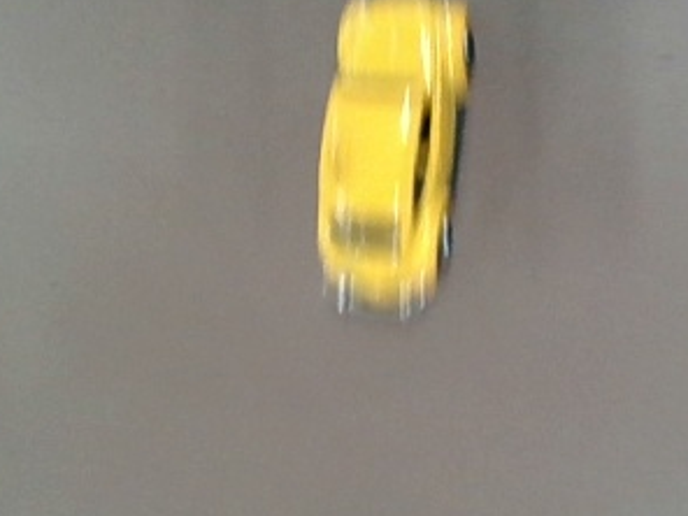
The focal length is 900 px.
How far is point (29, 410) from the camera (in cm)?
38.7
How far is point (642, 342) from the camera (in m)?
0.32
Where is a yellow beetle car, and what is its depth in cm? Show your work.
Pixel: (393, 119)
Opposite edges: (324, 143), (455, 160)
Size in pixels = √((455 - 324)² + (160 - 143)²) = 132 px
True size ≈ 4.5 cm
Distance = focal length · true size / size in pixels = 900 · 4.5 / 132 = 30.7 cm
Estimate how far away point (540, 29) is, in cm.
32.6
